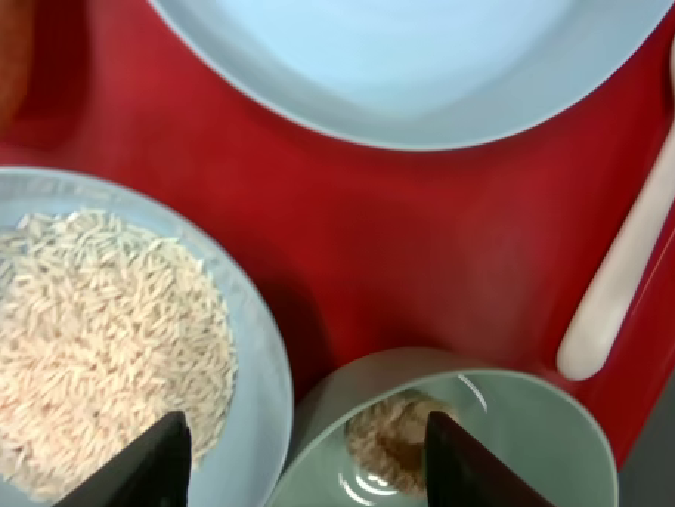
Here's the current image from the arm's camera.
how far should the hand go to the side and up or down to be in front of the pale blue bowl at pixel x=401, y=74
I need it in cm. Right: 2.9 cm, up: 6.0 cm
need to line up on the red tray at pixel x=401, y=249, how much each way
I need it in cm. Right: 3.2 cm, up: 0.4 cm
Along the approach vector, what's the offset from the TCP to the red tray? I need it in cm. 8.4 cm
